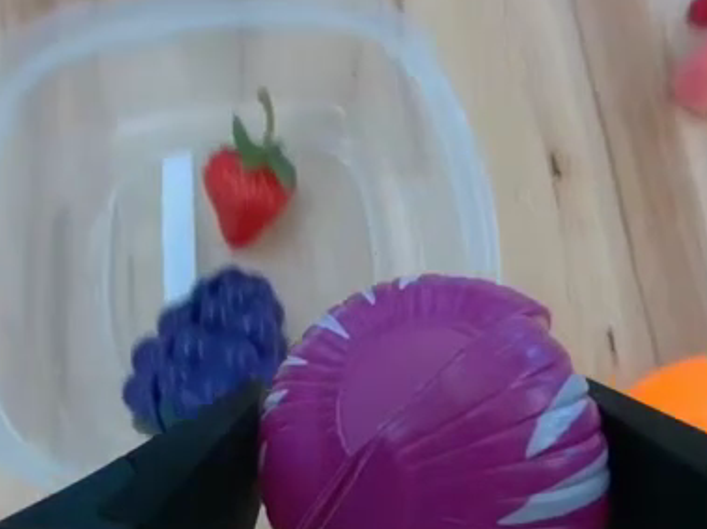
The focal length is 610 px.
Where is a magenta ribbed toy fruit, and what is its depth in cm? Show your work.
Pixel: (435, 451)
Endpoints: (262, 451), (605, 451)
Size in the image = 605 - 262 = 343 px
True size ≈ 4.6 cm
Depth = focal length · true size / size in the image = 610 · 4.6 / 343 = 8.2 cm
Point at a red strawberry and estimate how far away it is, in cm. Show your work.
Pixel: (249, 174)
Endpoints: (206, 183), (285, 156)
Size in the image = √((285 - 206)² + (183 - 156)²) = 83 px
True size ≈ 2.9 cm
Depth = focal length · true size / size in the image = 610 · 2.9 / 83 = 21.3 cm
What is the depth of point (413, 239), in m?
0.24
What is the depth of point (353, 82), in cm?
25.7
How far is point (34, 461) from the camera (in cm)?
17.2
